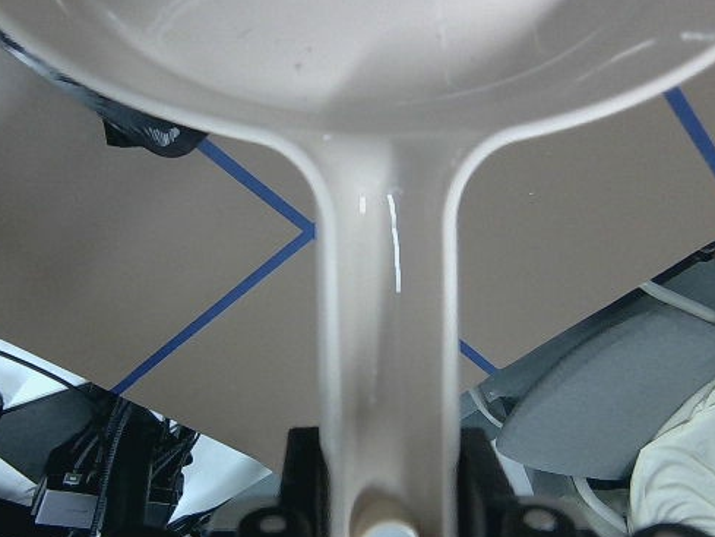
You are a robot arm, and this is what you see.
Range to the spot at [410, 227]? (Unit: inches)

6in

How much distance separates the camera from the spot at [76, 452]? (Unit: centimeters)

69cm

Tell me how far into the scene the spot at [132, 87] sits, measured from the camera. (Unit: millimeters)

156mm

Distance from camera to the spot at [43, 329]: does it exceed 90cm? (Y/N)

N

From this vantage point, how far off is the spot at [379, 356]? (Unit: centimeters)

15cm

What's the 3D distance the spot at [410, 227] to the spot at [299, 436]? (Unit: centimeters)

5cm

